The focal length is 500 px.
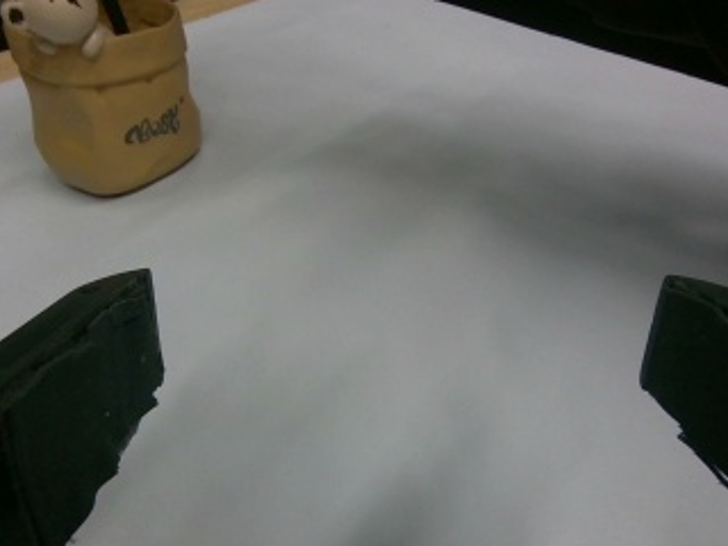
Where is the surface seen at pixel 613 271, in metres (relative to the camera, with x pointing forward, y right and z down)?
(0.253, 0.127, -0.001)

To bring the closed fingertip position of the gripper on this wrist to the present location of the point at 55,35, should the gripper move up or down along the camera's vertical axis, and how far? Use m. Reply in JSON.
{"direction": "up", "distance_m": 0.103}

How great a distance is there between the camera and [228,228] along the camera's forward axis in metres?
0.248

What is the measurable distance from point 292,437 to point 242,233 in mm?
112

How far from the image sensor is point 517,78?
1.331 feet

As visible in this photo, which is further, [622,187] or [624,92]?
[624,92]

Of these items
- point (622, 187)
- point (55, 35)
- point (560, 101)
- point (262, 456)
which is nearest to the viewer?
point (262, 456)

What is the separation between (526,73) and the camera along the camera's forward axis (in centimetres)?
41.2

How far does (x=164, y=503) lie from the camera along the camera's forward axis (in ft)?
0.514

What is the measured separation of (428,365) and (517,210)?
0.123 metres

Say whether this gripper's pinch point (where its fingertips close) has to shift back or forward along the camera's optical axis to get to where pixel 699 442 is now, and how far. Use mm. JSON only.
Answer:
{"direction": "back", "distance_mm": 35}

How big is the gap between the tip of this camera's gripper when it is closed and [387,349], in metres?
0.096

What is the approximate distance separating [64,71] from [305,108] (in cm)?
16.0

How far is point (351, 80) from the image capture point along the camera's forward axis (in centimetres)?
37.5

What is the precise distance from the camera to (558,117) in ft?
1.194

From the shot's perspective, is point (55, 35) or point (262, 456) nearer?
point (262, 456)

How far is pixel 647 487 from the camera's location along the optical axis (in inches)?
6.93

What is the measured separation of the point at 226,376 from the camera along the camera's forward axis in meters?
0.191

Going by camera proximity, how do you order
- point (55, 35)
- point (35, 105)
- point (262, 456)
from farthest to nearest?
point (35, 105) > point (55, 35) > point (262, 456)

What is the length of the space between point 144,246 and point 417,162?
165 mm

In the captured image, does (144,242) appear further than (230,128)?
No

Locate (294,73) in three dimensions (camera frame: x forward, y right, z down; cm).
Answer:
(37.5, -5.3, -15.2)

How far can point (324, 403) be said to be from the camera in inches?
7.34

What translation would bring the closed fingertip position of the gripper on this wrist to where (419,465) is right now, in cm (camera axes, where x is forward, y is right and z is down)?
(6.0, 1.2, 6.0)

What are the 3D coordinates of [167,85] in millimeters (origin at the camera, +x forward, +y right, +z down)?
(243, -98, -94)

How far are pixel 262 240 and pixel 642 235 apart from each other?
208 mm

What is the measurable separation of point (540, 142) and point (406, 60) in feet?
0.466
